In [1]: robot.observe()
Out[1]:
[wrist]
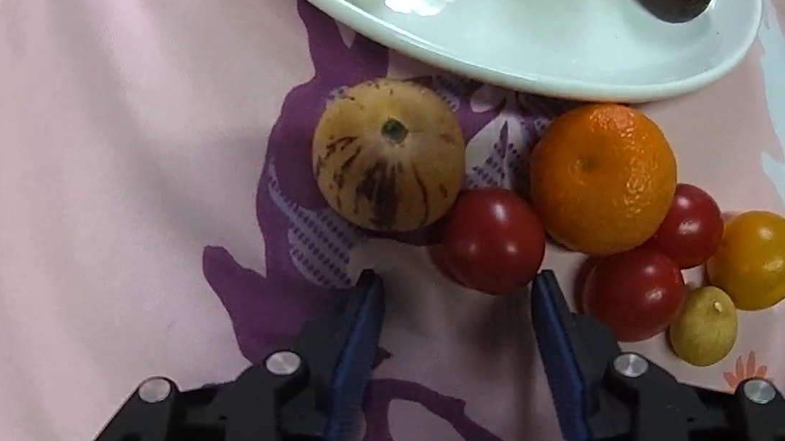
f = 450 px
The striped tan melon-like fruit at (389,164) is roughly 4.0 centimetres across.
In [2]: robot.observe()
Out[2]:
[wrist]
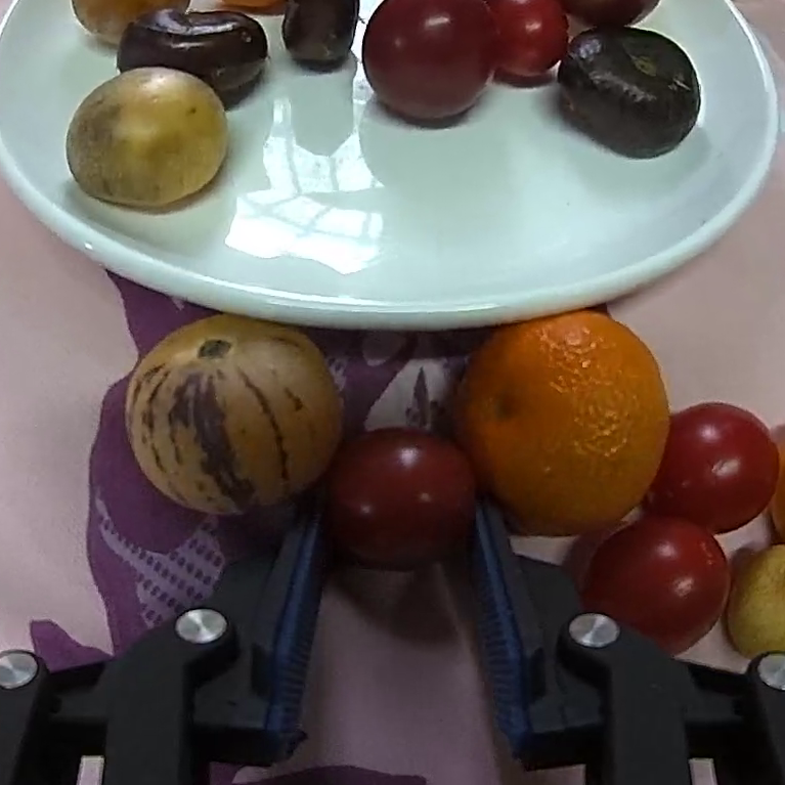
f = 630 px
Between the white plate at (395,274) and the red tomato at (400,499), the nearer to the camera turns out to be the red tomato.
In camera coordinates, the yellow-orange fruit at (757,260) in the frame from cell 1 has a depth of 12.6 centimetres.
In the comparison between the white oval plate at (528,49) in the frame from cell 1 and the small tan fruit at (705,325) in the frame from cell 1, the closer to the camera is the small tan fruit.
